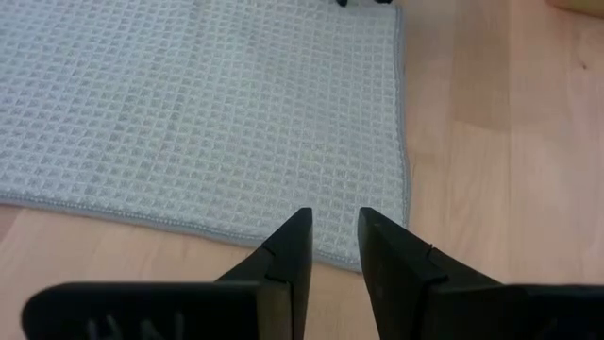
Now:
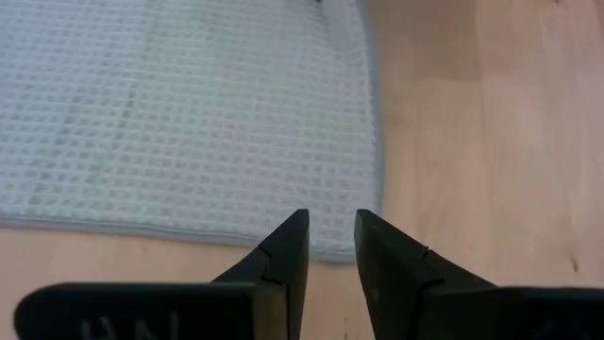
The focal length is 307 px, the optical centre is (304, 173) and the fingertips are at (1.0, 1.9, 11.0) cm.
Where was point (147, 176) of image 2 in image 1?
[194, 178]
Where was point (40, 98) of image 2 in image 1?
[95, 95]
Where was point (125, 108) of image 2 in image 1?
[174, 111]
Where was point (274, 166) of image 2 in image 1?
[311, 180]
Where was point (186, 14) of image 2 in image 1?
[227, 28]
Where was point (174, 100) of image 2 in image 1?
[218, 108]
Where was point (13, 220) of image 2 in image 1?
[70, 207]
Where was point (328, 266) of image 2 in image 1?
[356, 278]
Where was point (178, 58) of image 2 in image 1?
[222, 68]
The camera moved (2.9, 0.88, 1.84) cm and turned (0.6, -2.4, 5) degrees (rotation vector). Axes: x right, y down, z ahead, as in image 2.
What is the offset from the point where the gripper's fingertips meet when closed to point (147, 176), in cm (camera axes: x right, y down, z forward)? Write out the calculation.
Same point in image 1: (194, 178)
Lens distortion: small
Without the rotation = (194, 178) rotated by (-0.6, 2.4, -5) degrees = (209, 190)
Disparity in x = 209 - 147 = 62 px
Pixels from centre = 209 - 304 = -95 px
Depth = (focal length * move right - pixels from centre * move ahead) / disparity = (307 * 2.9 - (-95) * 1.84) / 62 = (890.3 - (-174.8)) / 62 = 1065.1 / 62 = 17.2 cm
Right of the camera = (x - centre x) * depth / focal length = (147 - 304) * 17.2 / 307 = -8.8 cm
Down from the camera = (y - centre y) * depth / focal length = (176 - 173) * 17.2 / 307 = 0.2 cm
From the fingertips = (right, down, depth) - fingertips = (-8.8, 0.2, 17.2) - (1.0, 1.9, 11.0) = (-9.8, -1.7, 6.2) cm
Between the fingers? no
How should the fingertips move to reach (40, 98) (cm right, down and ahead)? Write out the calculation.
Same point in image 1: (95, 95)
Lens distortion: small
Without the rotation = (95, 95) rotated by (-0.6, 2.4, -5) degrees = (108, 118)
Disparity in x = 108 - 40 = 68 px
Pixels from centre = 108 - 304 = -196 px
Depth = (focal length * move right - pixels from centre * move ahead) / disparity = (307 * 2.9 - (-196) * 1.84) / 68 = (890.3 - (-360.64)) / 68 = 1250.94 / 68 = 18.4 cm
Right of the camera: about -16.1 cm
Down from the camera: about -4.5 cm
From the fingertips = (right, down, depth) - fingertips = (-16.1, -4.5, 18.4) - (1.0, 1.9, 11.0) = (-17.1, -6.4, 7.4) cm
Between the fingers? no
